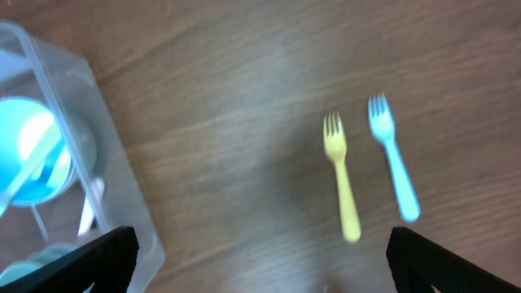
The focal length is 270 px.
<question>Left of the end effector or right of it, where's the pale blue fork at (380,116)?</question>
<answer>right</answer>
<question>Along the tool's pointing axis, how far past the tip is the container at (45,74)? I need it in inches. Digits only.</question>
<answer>7.3</answer>
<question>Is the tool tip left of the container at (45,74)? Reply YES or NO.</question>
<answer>NO</answer>
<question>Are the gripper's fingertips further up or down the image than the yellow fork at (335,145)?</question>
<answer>down</answer>
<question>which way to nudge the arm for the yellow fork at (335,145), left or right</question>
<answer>right</answer>
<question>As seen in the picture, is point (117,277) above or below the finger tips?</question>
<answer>below</answer>
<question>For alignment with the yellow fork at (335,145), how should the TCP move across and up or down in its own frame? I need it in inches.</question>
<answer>3.6 right, 2.4 down</answer>
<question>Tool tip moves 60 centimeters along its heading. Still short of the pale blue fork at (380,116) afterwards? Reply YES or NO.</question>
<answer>NO</answer>
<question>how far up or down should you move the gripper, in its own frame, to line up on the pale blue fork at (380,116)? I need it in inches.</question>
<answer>1.1 down</answer>
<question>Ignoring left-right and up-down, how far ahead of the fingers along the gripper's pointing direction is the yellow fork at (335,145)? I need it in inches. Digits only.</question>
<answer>8.6</answer>
